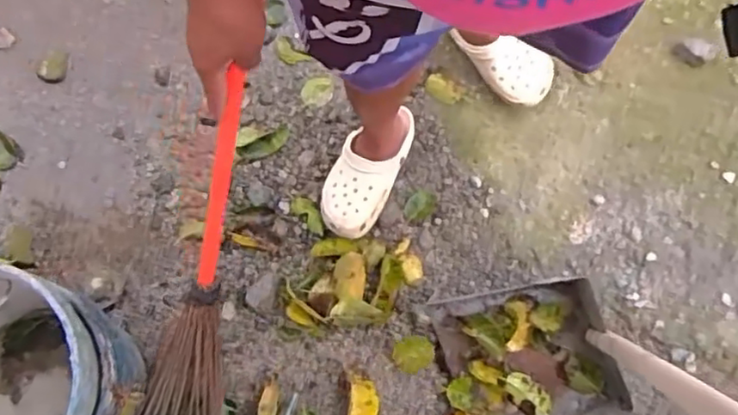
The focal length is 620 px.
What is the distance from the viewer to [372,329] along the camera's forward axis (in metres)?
1.261

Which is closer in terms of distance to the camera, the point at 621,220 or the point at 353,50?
the point at 353,50

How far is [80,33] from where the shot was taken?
1.387 m

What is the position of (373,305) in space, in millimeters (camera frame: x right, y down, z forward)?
(2, 194, 1245)

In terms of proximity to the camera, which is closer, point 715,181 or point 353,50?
point 353,50

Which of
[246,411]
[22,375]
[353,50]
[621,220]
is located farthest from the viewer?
[621,220]

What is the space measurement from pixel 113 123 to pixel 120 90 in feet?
0.275

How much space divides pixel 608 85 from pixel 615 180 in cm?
20.1

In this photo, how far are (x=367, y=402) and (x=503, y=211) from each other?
18.62 inches

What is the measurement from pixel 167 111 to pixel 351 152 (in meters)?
0.440

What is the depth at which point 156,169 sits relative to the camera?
1.317 meters

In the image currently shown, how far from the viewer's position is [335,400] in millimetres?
1229

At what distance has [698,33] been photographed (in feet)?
4.494

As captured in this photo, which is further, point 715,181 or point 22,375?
point 715,181

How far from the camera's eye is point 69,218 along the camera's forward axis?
1274mm

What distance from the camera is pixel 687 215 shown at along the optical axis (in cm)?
132.6

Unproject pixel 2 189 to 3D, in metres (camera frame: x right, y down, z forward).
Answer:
(-0.813, -0.039, 1.270)

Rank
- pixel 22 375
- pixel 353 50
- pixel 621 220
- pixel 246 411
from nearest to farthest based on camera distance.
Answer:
pixel 353 50, pixel 22 375, pixel 246 411, pixel 621 220

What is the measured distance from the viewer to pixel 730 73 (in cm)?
135.1

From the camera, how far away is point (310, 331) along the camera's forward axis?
1253 millimetres

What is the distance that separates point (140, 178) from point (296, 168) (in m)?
0.346

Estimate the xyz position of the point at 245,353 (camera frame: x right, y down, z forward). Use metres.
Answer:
(-0.256, 0.297, 1.241)

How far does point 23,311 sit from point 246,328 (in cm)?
42.4
